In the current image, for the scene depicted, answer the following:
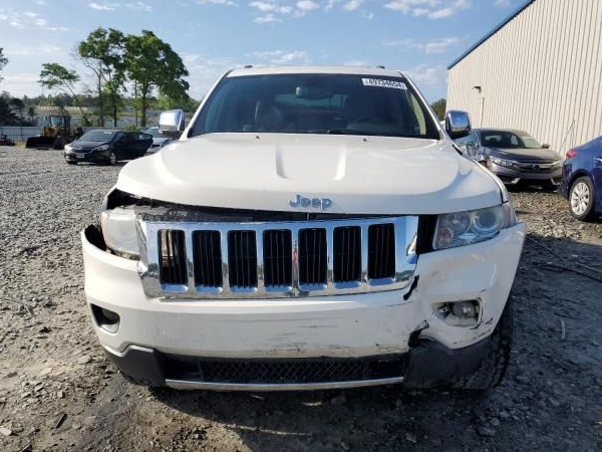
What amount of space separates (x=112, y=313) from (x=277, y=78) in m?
2.26

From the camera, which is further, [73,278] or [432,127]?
[73,278]

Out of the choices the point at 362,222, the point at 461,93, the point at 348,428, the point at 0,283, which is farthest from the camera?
the point at 461,93

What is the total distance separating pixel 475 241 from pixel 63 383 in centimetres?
221

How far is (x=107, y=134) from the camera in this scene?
2030cm

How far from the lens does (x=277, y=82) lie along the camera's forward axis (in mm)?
3622

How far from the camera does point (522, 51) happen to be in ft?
57.7

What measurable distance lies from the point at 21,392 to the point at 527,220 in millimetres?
6741

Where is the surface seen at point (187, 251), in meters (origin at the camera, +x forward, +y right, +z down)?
(1.88, -0.43, 0.10)

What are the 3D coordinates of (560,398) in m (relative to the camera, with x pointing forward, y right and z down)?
(2.51, 1.31, 0.87)

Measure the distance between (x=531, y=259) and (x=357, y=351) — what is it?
3.80 metres

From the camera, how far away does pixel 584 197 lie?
23.6 ft

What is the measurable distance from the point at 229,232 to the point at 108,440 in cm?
111

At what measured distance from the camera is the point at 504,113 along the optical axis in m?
19.5

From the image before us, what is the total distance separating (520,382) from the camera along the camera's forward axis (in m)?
2.65

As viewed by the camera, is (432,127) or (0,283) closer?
(432,127)

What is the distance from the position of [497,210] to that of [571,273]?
307 centimetres

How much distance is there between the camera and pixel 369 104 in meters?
3.45

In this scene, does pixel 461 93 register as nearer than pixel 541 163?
No

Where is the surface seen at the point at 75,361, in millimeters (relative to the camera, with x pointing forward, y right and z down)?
(2900, -1314, 787)

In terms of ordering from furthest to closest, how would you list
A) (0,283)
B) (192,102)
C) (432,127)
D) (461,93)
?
(192,102)
(461,93)
(0,283)
(432,127)

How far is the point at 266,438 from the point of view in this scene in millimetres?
2194

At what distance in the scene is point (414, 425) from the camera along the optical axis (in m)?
2.28
